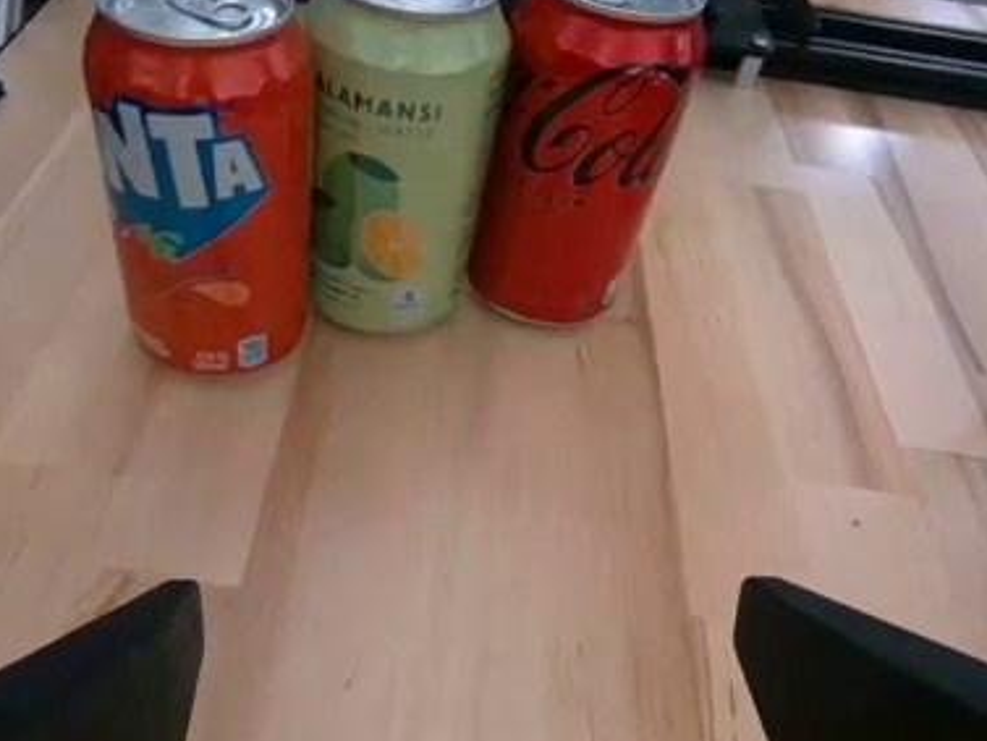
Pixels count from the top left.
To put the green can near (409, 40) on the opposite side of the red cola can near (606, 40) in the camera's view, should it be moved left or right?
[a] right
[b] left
a

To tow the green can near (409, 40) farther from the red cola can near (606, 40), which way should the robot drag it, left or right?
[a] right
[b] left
b

